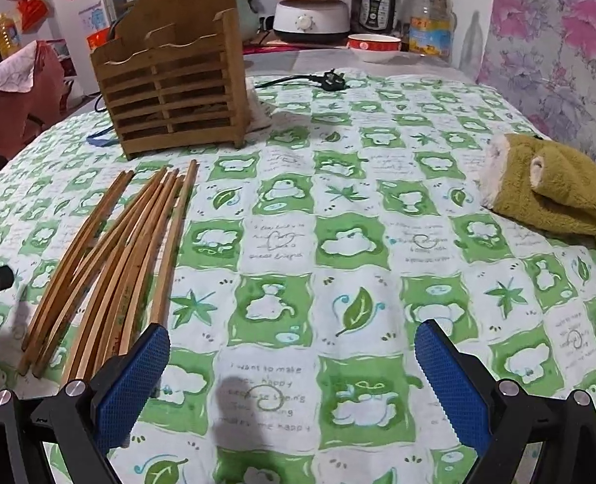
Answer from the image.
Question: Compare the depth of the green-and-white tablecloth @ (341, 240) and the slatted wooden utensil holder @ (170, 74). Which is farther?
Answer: That would be the slatted wooden utensil holder.

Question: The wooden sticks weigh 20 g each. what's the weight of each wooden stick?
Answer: 20 g

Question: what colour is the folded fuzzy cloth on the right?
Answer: olive green

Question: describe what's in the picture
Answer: A two-fingered gripper with blue pads faces a table with a patterned cloth, a bundle of thin wooden sticks, a slatted wooden holder, a folded fuzzy cloth and some kitchen items at the back.

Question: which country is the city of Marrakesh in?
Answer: Morocco

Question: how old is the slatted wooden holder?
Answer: can't tell from the photo

